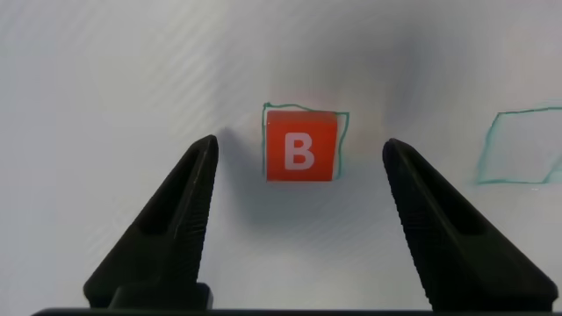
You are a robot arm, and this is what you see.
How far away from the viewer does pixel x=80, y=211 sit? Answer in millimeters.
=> approximately 157 millimeters
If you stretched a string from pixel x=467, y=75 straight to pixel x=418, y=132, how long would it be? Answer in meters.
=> approximately 0.032 meters
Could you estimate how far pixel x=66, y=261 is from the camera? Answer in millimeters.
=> approximately 173 millimeters
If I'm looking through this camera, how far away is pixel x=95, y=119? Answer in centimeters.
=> approximately 13.4 centimeters
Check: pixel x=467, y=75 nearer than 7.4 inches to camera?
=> yes
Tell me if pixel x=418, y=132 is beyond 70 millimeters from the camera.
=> yes
